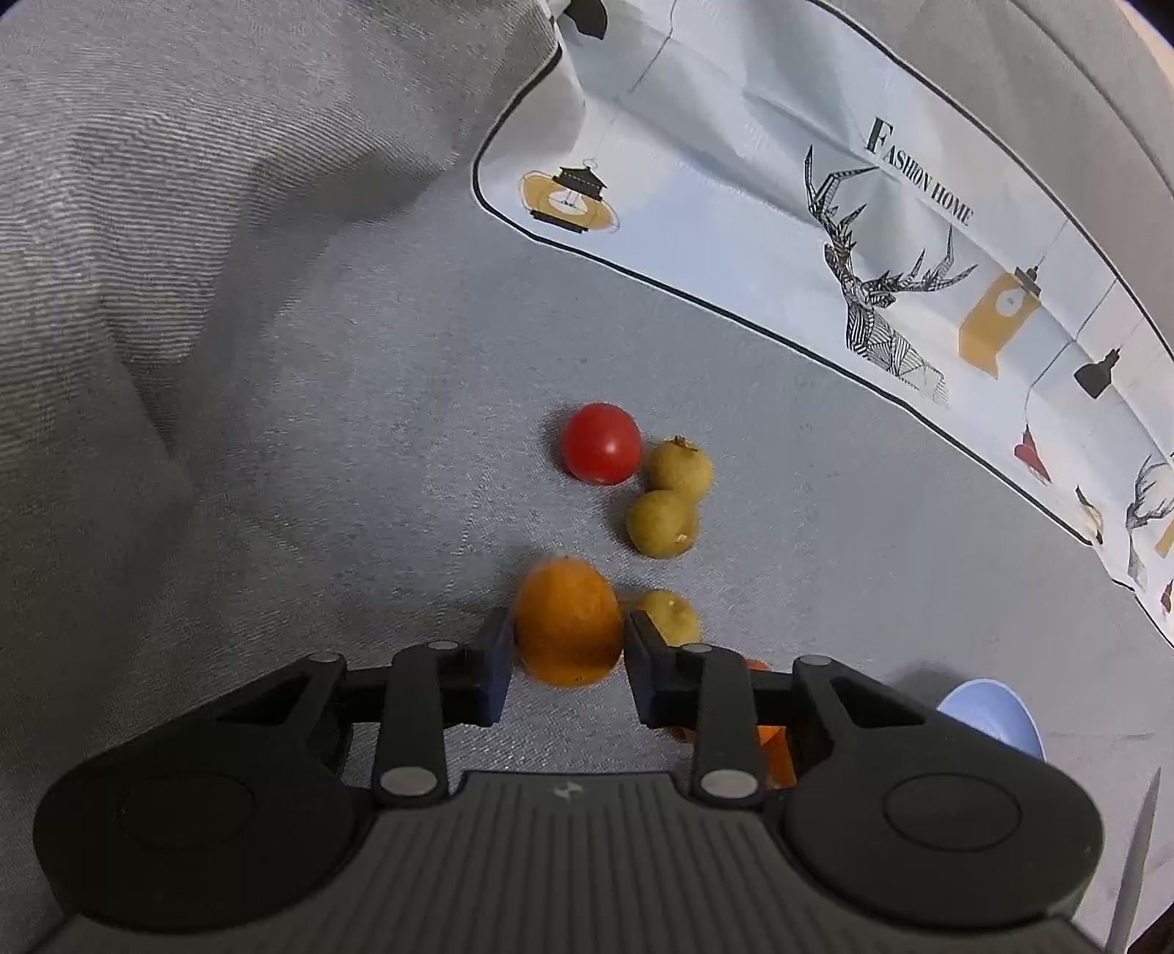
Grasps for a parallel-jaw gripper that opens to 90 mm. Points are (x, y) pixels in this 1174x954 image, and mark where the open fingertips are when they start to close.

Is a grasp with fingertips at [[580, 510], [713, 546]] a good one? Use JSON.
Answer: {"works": true}

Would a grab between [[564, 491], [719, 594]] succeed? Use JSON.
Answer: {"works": false, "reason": "blocked"}

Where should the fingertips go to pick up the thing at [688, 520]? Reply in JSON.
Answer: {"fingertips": [[586, 510], [709, 558]]}

